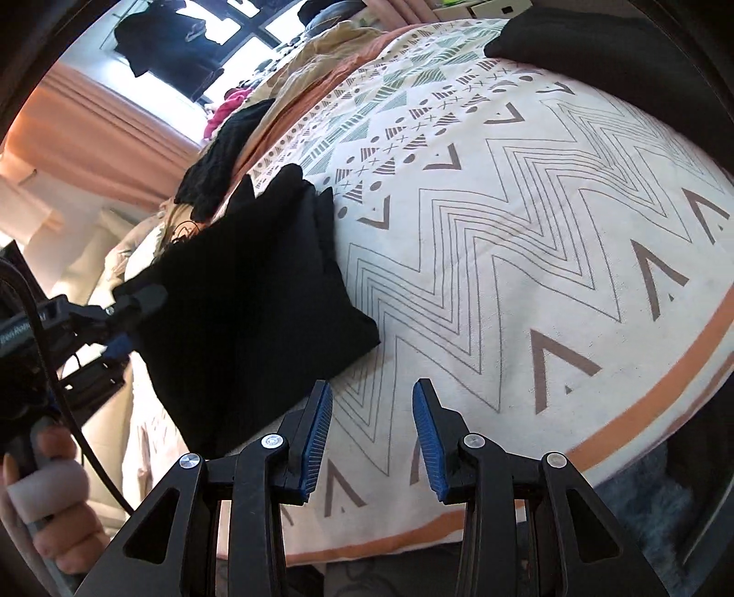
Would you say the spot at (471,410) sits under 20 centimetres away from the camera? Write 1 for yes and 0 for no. 1
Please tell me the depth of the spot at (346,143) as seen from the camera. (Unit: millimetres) Approx. 386 millimetres
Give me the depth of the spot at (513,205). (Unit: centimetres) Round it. Approx. 16 centimetres
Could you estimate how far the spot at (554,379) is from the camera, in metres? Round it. Approx. 0.12 metres
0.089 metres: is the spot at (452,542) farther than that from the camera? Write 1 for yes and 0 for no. 1
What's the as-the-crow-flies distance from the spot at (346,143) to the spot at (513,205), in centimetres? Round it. Approx. 33 centimetres
